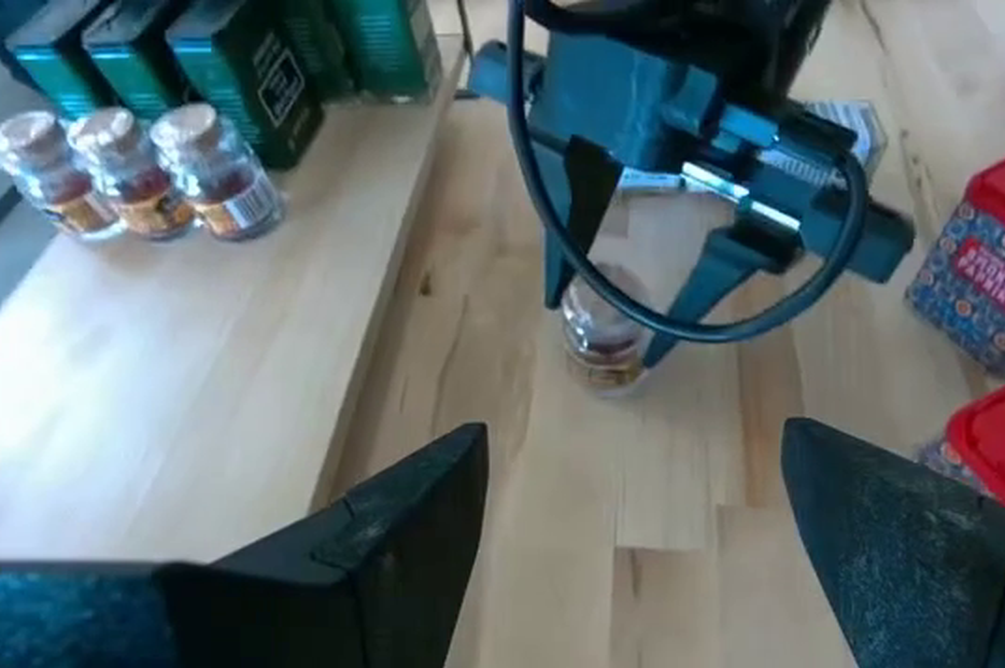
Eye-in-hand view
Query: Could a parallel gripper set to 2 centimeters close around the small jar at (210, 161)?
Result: no
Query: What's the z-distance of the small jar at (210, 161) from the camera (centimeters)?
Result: About 28.1 centimeters.
